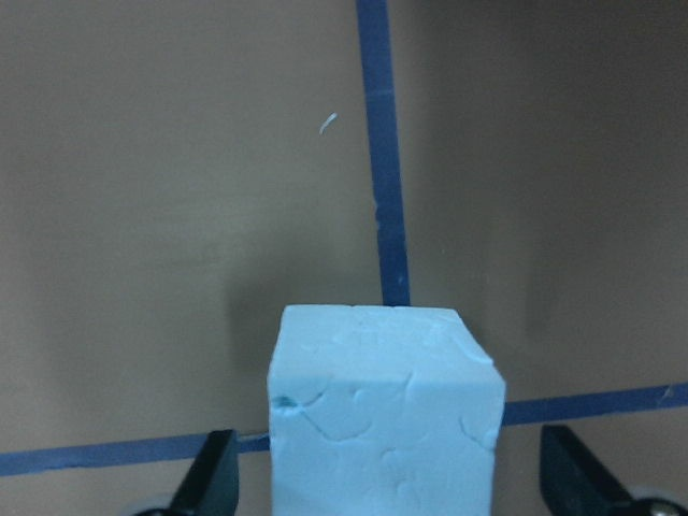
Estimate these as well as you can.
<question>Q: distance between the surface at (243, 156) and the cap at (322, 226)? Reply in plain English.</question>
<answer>This photo doesn't show any cap.</answer>
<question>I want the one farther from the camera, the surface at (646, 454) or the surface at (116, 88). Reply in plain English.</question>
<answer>The surface at (646, 454), I'd say.</answer>
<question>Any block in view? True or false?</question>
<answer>True</answer>
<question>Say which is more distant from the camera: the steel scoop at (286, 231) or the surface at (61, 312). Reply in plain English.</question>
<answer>No steel scoop in view, so I can't say.</answer>
